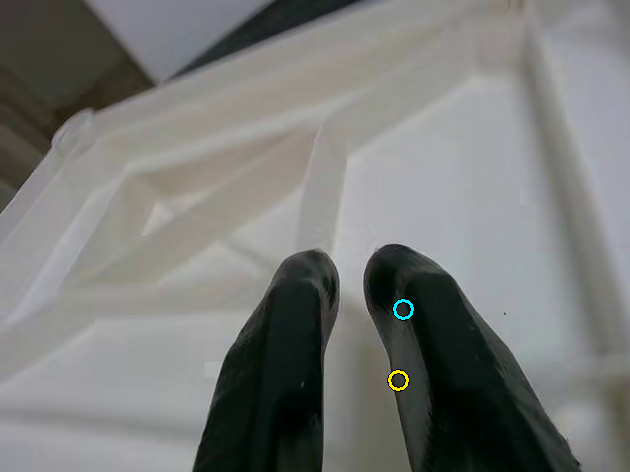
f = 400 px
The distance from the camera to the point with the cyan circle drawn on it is 73 mm.
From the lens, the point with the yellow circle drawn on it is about 79 mm away.
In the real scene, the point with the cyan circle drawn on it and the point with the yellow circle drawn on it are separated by 16 mm, point to point.
